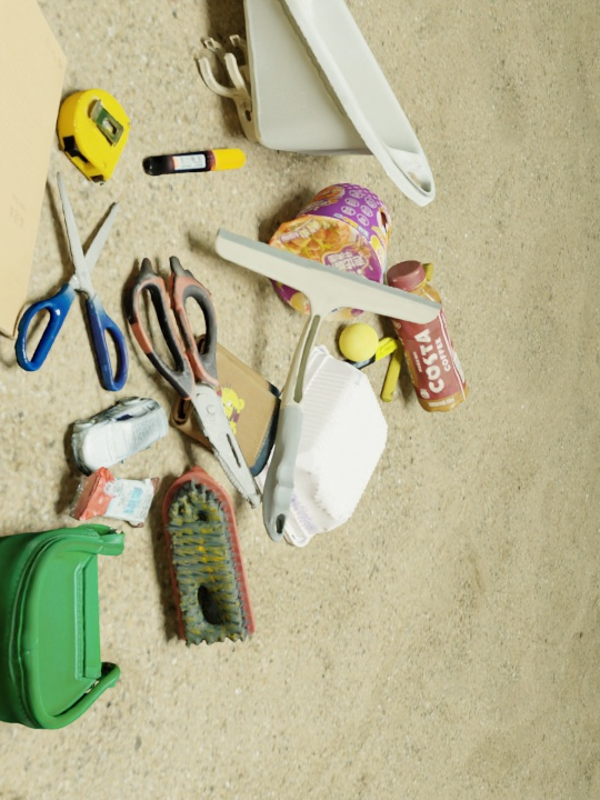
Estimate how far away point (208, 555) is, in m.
0.81
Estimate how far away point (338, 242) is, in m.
0.92
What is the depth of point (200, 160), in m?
0.85
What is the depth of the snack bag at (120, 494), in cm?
76.9
